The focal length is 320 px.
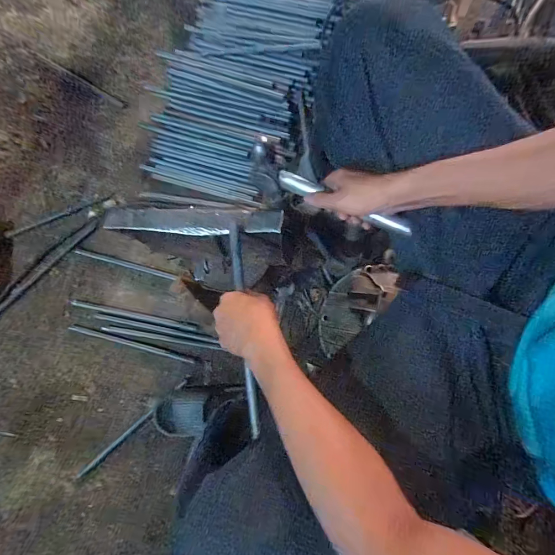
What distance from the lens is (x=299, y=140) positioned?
0.92 m

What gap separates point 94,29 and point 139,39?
0.536ft

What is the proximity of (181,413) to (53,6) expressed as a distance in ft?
4.35

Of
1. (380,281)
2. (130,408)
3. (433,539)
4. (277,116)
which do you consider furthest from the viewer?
(277,116)

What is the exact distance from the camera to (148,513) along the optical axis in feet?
2.48

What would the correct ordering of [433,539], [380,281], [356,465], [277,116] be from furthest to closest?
[277,116]
[380,281]
[356,465]
[433,539]

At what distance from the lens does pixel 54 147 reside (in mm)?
955

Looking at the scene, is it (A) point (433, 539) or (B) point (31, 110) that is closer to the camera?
(A) point (433, 539)

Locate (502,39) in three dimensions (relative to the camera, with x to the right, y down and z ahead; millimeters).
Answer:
(521, -551, 750)

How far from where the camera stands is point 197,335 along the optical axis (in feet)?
2.71

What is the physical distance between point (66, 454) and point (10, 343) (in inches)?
12.53

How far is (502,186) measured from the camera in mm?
346

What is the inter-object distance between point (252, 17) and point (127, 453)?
3.883 feet

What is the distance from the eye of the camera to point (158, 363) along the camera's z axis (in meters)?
0.82

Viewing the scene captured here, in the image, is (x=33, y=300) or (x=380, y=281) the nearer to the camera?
(x=380, y=281)

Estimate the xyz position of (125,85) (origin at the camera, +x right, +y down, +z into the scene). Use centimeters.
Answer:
(-46.1, -58.2, 98.2)

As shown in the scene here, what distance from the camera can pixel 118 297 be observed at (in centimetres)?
85.5

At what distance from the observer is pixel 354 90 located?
0.90 m

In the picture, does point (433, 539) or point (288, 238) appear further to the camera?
point (288, 238)

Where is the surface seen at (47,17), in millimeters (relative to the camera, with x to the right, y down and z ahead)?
(-740, -834, 1042)

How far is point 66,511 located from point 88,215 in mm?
736

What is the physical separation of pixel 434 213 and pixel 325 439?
0.30 m

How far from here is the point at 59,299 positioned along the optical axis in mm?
849
